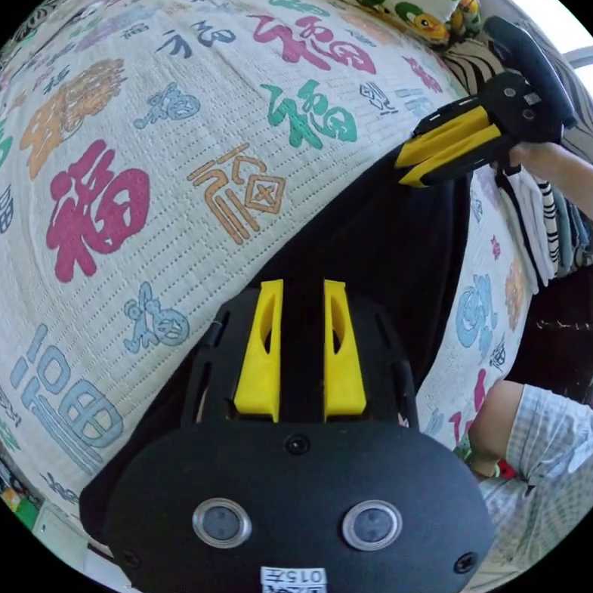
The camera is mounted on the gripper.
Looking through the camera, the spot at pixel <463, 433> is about 27.5 cm away.
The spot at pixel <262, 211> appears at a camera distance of 16.4 cm.
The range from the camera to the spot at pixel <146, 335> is 14.2 cm.
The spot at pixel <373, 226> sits 20.1 cm from the camera.
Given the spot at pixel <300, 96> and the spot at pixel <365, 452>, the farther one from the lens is the spot at pixel <300, 96>.
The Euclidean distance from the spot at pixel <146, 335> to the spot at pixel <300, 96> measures 27.5 cm.
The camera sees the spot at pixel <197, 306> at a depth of 15.4 cm.
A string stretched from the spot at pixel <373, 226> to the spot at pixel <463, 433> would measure 41.2 cm.
